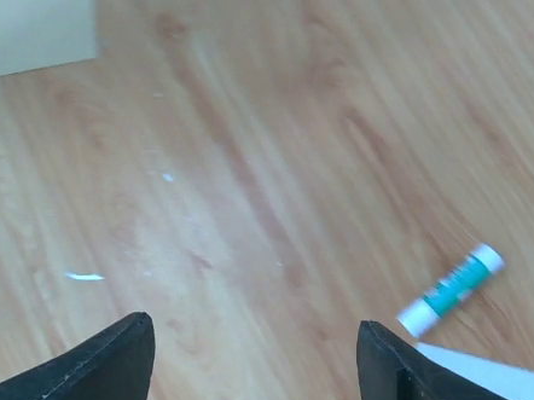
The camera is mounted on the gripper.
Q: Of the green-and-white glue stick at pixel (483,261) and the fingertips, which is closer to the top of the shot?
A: The green-and-white glue stick at pixel (483,261).
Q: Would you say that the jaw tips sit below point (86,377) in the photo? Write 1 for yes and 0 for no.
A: 0.
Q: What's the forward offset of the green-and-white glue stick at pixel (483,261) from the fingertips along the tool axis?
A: Around 15.3 cm.
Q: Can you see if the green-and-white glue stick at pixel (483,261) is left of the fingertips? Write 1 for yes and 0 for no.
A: 0
